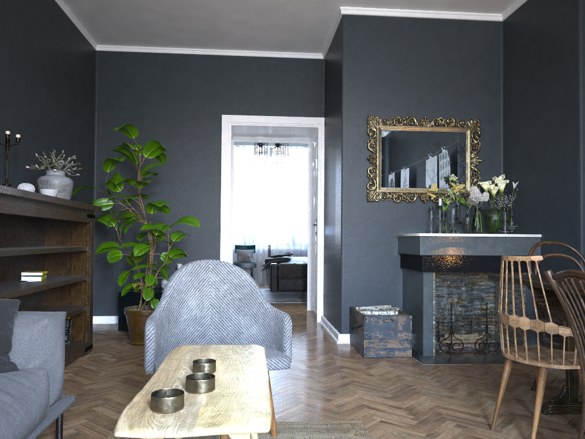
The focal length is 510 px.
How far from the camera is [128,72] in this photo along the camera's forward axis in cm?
552

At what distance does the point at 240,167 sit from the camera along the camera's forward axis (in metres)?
10.1

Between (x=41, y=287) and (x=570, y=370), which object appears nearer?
(x=570, y=370)

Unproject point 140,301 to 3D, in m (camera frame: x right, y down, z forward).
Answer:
(-1.31, 0.64, 4.37)

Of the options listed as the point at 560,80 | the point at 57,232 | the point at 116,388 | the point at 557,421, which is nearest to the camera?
the point at 557,421

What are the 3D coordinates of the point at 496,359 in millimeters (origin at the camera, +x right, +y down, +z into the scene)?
(1566, 1013, 3884)

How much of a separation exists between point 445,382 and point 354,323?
1.13 m

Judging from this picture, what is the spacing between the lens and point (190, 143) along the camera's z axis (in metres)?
5.56

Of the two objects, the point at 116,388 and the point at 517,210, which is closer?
the point at 116,388

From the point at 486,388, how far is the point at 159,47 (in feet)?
15.2

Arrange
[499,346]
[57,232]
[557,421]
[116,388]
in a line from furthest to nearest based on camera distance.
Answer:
[499,346], [57,232], [116,388], [557,421]

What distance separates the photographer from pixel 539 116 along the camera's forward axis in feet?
13.4

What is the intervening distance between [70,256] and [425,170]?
3122mm

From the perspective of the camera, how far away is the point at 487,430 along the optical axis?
2443mm

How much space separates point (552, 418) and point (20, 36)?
4238mm

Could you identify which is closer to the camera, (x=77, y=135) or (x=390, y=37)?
(x=390, y=37)

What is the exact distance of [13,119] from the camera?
11.9ft

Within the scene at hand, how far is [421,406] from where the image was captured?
279cm

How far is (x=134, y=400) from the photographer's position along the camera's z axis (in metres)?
1.15

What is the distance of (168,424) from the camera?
102cm

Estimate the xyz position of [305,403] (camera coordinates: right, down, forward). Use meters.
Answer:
(0.07, 0.98, 2.83)

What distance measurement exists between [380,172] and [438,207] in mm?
590

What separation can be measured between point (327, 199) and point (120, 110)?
2.45 meters
